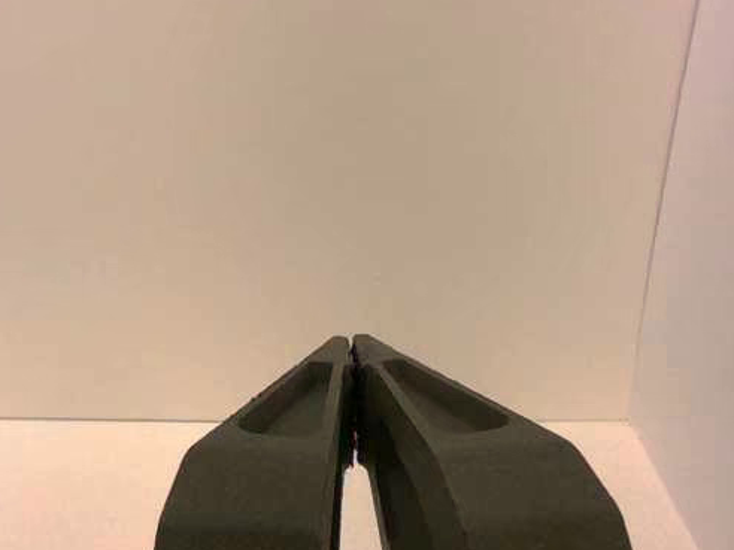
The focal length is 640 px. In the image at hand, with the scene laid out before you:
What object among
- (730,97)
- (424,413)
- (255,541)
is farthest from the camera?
(730,97)

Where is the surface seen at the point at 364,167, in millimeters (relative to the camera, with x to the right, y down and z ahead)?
(-3, -97, 570)

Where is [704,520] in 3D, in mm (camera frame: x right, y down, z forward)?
(274, 200, 547)

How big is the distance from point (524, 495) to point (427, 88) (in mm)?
504

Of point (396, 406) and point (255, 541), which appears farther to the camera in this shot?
point (396, 406)

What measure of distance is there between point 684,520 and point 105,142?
1.995 ft

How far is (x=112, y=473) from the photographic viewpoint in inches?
24.21

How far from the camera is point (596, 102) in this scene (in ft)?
1.816

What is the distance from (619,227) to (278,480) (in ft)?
1.903

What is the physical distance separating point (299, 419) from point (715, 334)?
0.521 metres

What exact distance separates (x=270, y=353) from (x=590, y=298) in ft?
1.041

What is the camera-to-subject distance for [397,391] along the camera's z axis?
0.343 feet

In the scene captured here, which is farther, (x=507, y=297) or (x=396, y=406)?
(x=507, y=297)

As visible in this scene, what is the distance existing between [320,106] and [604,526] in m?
0.509

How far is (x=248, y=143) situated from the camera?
1.831 feet

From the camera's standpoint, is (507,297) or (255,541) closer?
(255,541)

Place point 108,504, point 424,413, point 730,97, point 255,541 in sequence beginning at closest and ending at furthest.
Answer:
1. point 255,541
2. point 424,413
3. point 730,97
4. point 108,504

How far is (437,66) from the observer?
21.08 inches

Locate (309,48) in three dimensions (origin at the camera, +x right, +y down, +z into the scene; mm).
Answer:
(-49, -192, 526)

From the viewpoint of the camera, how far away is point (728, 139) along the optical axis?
1.657 feet

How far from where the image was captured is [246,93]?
1.771 ft

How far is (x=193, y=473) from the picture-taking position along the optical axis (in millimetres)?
76

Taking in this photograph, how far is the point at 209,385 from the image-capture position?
2.185ft
